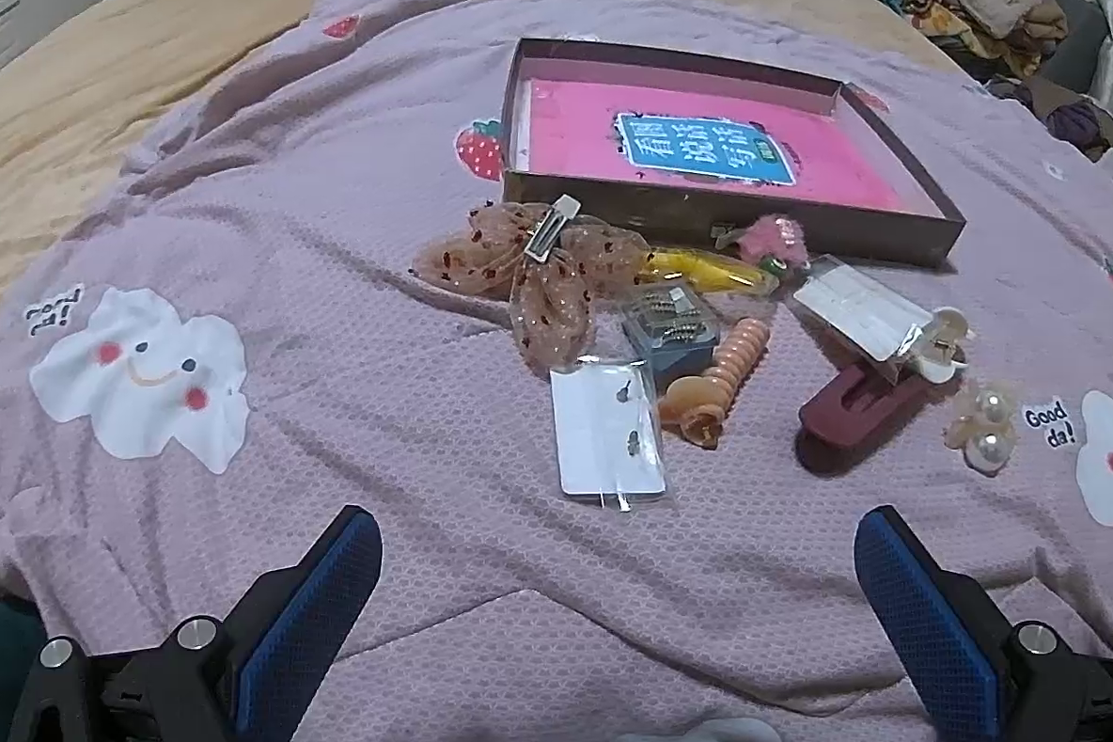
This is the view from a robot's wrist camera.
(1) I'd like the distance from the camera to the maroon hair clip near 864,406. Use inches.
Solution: 10.0in.
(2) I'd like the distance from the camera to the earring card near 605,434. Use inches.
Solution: 9.1in.
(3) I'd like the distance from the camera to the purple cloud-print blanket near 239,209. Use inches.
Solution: 11.6in.
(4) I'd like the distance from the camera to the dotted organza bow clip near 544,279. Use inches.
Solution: 9.9in.
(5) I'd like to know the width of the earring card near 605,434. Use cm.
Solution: Maybe 4.2cm.
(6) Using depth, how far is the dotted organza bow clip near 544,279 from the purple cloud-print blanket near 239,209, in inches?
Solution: Estimated: 8.3in.
